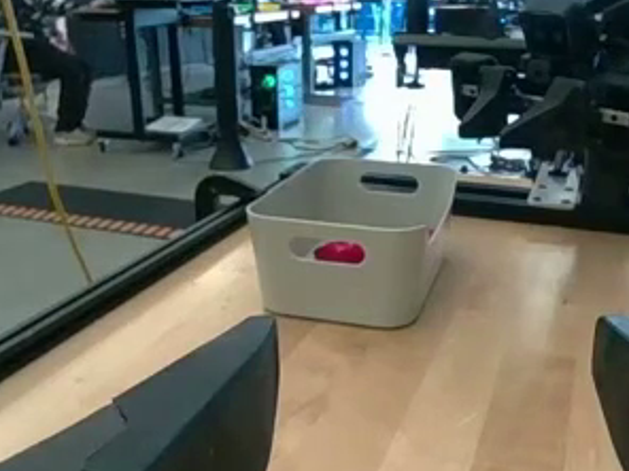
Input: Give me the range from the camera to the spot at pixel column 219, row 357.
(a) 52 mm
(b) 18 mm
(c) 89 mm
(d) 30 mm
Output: (c)
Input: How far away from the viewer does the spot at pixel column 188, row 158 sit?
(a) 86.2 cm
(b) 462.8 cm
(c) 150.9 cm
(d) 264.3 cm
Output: (b)
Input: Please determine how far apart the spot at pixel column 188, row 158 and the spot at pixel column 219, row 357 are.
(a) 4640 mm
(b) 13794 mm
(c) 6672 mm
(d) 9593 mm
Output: (a)
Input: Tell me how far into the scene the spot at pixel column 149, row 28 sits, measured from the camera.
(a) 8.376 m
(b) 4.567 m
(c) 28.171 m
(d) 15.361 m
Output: (b)
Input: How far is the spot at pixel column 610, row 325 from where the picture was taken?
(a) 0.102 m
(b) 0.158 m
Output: (a)
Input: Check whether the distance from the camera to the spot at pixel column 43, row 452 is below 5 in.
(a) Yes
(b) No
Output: (a)
